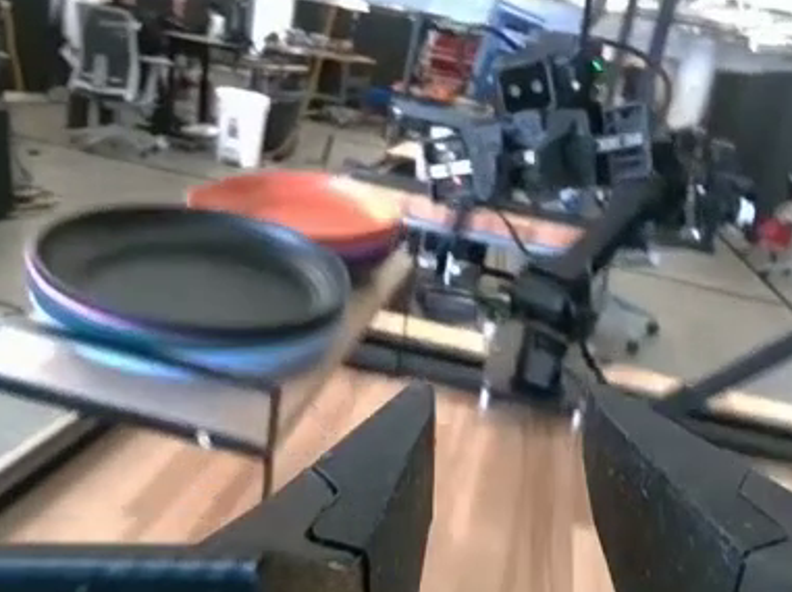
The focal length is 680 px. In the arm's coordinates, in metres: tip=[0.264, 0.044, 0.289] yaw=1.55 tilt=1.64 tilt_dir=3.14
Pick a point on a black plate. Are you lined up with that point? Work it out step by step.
Black plate: at (196, 273)
Spot straight below the gripper: below the image
Gap right in the image ≈ -0.181 m
Gap up in the image ≈ 0.356 m
Image right, in the arm's axes = (cos(yaw), sin(yaw)) = (cos(1.55), sin(1.55)) = (0.021, 1.000)
Image up, in the arm's axes = (-sin(yaw), cos(yaw)) = (-1.000, 0.021)
Move = gap right × image right + gap up × image up = -0.181 × (0.021, 1.000) + 0.356 × (-1.000, 0.021) = (-0.360, -0.174) m
Target = tip + move = (0.264, 0.044) + (-0.360, -0.174) = (-0.096, -0.130) m
Length of the move = √((-0.360)² + (-0.174)²) = 0.400 m
Lined up (within 0.02 m)? 0.400 ≥ 0.02, so no
